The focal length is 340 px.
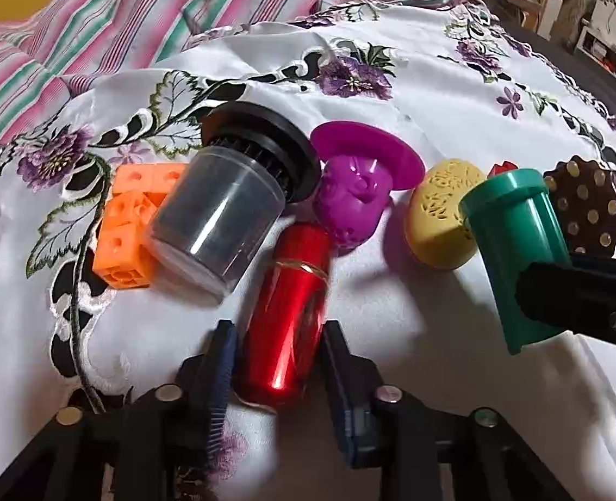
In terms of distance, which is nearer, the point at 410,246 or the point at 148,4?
the point at 410,246

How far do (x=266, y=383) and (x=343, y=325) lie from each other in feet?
0.150

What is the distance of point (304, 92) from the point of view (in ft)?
0.741

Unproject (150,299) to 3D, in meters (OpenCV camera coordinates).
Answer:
(-0.066, 0.021, 0.130)

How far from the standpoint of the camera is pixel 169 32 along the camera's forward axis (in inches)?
14.08

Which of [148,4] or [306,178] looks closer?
[306,178]

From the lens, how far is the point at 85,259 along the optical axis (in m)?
0.135

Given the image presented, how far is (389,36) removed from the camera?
1.011 feet

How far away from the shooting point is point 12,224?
143 mm

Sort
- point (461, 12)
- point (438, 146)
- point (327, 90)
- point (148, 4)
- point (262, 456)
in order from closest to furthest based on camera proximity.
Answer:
point (262, 456) → point (438, 146) → point (327, 90) → point (148, 4) → point (461, 12)

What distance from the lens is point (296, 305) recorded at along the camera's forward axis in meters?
0.113

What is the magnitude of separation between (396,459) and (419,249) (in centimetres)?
9.5

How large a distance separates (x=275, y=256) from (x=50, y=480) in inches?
4.12

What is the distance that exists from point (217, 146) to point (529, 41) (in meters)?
0.606

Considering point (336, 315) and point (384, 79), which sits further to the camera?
point (384, 79)

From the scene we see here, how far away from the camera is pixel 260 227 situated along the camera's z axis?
4.86 inches

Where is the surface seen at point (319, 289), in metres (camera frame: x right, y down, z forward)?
(0.004, 0.014, 0.120)

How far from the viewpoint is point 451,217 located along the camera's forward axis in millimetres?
138

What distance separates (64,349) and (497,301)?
0.174 m

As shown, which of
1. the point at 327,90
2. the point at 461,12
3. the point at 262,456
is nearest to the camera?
the point at 262,456

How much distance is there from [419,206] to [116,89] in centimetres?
24.6

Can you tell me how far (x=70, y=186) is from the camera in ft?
0.526

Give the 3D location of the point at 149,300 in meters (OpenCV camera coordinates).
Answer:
(-0.067, 0.022, 0.130)
